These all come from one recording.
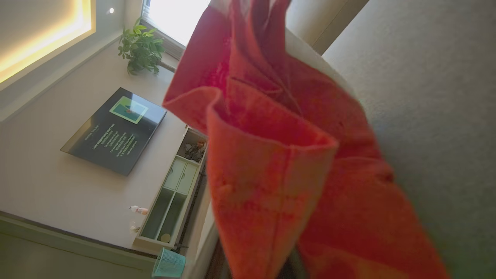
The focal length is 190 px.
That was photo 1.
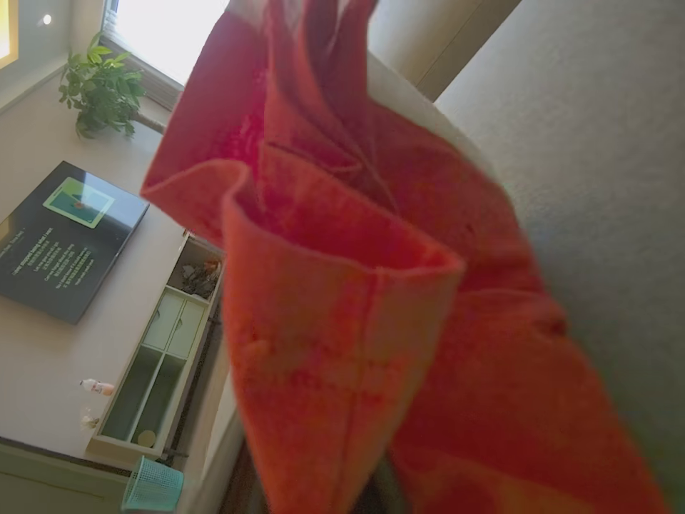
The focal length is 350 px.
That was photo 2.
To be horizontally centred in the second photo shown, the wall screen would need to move right.
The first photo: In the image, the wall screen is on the left.
